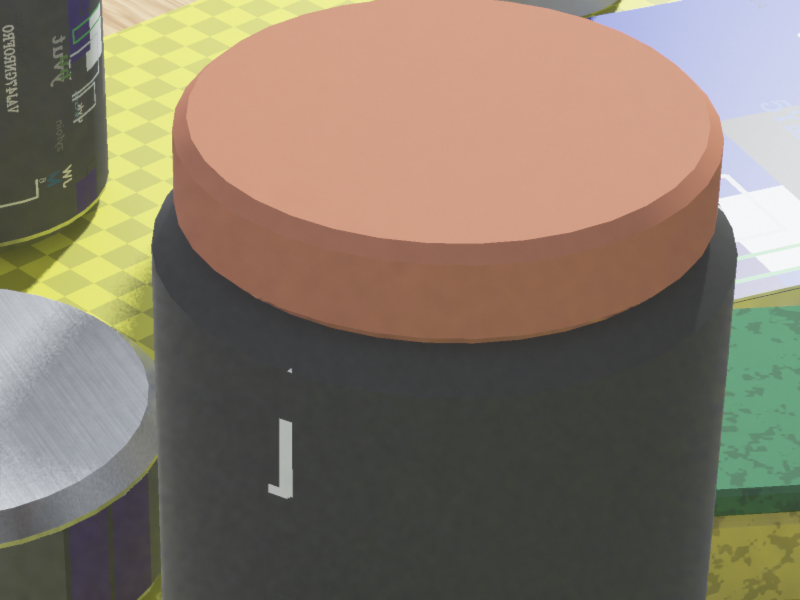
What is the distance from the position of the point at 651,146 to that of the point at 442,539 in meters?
0.060

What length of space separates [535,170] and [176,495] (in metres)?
0.072

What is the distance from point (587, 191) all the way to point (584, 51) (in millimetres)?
41

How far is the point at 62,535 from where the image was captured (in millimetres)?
503

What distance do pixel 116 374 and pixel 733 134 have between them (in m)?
0.194

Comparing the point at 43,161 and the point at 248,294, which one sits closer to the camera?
the point at 248,294

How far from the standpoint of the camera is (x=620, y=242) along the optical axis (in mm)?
372

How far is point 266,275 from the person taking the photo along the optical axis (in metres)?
0.377

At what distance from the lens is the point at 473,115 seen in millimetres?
396

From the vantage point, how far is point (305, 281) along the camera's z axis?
1.225 ft

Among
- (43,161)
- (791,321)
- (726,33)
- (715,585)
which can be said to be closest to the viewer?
(715,585)

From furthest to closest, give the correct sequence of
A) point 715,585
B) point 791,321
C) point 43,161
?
1. point 43,161
2. point 791,321
3. point 715,585

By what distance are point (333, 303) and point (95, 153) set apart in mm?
281

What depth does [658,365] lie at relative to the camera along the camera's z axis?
38.3 cm

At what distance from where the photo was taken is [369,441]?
14.88 inches

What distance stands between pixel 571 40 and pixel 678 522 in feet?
0.232

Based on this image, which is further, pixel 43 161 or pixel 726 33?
pixel 726 33

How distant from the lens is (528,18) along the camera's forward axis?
0.422 metres

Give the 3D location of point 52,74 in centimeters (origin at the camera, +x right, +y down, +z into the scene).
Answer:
(-7.5, -4.8, 62.2)

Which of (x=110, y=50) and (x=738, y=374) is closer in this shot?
(x=738, y=374)

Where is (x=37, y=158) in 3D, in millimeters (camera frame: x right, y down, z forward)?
(-79, -31, 628)

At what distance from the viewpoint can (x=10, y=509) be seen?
0.499 m

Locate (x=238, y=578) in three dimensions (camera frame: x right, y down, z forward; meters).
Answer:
(-0.022, 0.039, 0.402)
